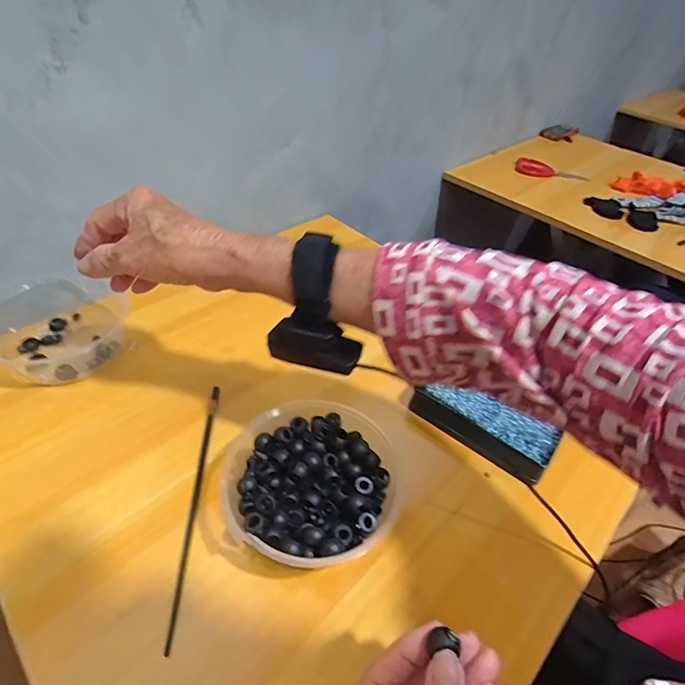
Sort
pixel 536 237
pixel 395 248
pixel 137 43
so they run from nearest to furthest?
pixel 395 248
pixel 137 43
pixel 536 237

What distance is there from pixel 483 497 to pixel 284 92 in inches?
22.70

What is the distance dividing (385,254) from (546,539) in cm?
29.4

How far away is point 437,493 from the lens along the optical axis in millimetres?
402

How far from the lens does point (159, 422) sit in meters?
0.432

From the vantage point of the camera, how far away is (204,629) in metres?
0.312

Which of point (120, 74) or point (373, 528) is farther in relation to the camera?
point (120, 74)

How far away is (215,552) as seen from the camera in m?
0.348

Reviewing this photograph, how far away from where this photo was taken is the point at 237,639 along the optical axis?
31.1 cm

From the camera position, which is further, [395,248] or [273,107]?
[273,107]

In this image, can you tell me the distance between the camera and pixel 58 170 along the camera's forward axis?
0.453m

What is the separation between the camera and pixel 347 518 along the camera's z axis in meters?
0.345

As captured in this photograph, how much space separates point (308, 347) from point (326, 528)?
143 mm

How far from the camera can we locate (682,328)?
0.677ft

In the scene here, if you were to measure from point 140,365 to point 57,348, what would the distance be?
10.7 cm

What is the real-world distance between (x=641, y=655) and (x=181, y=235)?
0.529 metres

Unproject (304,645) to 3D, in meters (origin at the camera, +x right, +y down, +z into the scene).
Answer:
(-0.028, 0.220, 0.312)

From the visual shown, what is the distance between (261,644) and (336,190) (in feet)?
2.165

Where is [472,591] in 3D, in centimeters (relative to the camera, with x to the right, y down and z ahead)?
(10.5, 20.1, 34.6)

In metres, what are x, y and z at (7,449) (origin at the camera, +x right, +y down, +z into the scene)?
(-0.311, 0.099, 0.397)

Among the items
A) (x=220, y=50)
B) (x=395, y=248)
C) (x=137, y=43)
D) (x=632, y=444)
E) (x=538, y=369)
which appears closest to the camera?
(x=632, y=444)

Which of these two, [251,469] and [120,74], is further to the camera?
[120,74]

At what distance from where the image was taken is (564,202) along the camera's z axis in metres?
0.885
